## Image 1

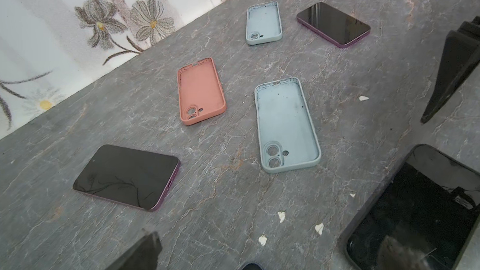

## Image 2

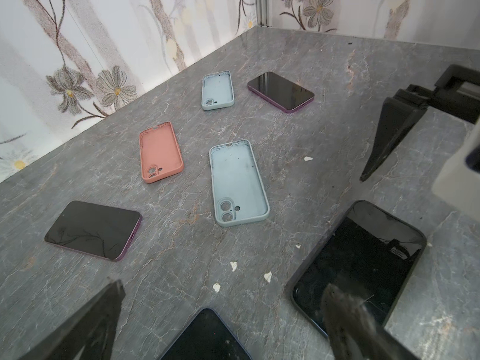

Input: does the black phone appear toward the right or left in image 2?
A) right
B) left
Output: A)
